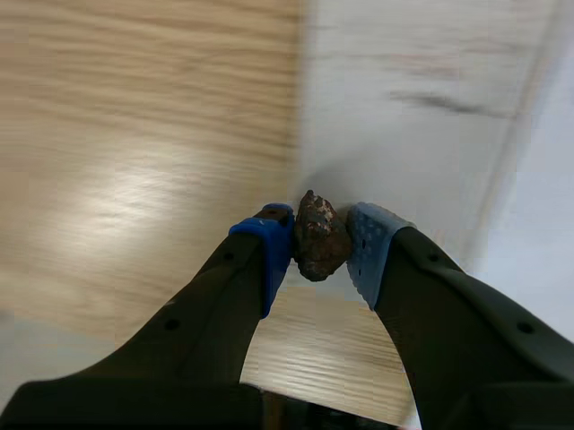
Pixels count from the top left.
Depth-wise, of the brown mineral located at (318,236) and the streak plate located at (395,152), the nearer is the streak plate.
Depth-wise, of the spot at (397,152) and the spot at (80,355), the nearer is the spot at (397,152).
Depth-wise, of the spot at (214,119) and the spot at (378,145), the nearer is the spot at (378,145).
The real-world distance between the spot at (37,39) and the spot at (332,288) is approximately 0.15 meters.
